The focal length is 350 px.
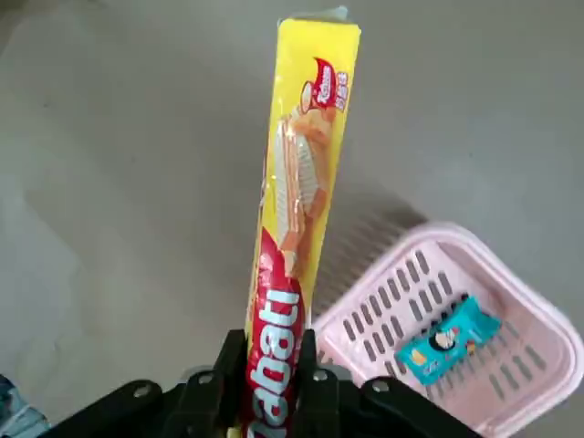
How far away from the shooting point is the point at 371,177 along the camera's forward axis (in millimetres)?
490

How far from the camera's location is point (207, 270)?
57.6 cm

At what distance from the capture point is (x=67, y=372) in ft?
2.243

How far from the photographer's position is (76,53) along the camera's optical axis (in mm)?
601

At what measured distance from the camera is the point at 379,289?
1.647ft

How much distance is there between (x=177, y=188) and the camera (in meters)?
0.575

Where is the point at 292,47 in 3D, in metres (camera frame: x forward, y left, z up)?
(0.102, 0.000, 0.050)

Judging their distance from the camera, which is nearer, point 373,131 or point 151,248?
point 373,131

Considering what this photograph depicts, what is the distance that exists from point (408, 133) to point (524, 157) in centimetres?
14.3

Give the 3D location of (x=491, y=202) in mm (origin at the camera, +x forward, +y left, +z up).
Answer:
(452, -255, 24)

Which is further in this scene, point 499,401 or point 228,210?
point 228,210

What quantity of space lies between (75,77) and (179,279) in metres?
0.395

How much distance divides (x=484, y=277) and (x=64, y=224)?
0.700 m

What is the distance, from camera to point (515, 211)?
446 mm

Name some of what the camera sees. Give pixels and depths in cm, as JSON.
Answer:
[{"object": "yellow snack", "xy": [301, 182], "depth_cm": 10.8}]

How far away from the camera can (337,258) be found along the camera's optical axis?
515 mm

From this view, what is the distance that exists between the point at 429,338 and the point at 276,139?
437mm

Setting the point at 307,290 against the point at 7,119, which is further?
the point at 7,119
